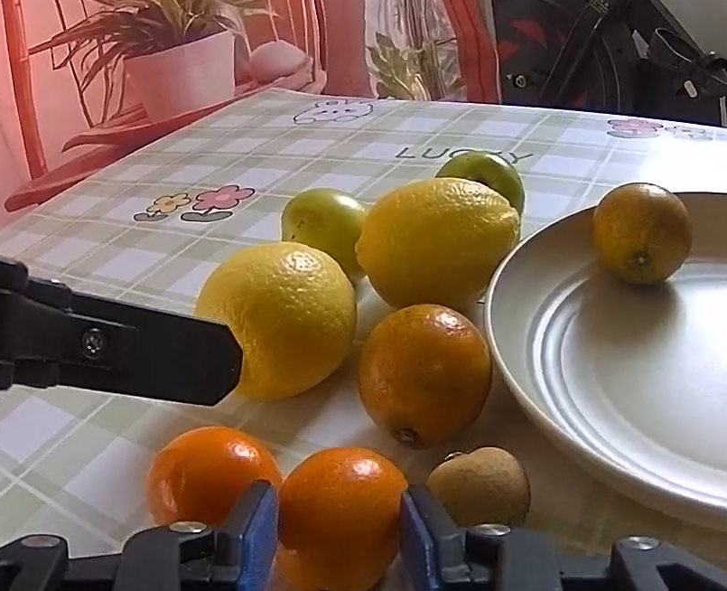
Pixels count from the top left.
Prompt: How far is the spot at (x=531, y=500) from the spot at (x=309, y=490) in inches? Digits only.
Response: 3.3

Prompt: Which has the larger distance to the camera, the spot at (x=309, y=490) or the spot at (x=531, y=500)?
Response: spot at (x=531, y=500)

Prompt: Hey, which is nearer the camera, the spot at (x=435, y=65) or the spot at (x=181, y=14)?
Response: spot at (x=181, y=14)

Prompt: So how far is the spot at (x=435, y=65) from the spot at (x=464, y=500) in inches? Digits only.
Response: 42.1

